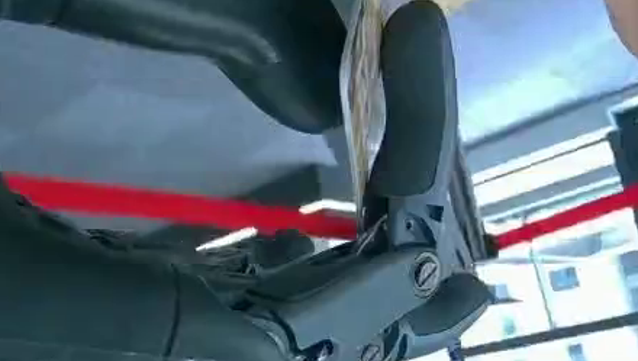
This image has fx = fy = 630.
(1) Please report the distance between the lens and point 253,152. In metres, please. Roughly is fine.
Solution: Around 3.15 m.
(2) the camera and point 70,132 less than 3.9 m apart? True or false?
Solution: True.
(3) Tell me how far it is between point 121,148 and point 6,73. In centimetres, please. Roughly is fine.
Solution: Around 75 cm.
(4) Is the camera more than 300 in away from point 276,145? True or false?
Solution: False.
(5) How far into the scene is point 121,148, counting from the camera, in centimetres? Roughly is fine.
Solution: Around 285 cm.
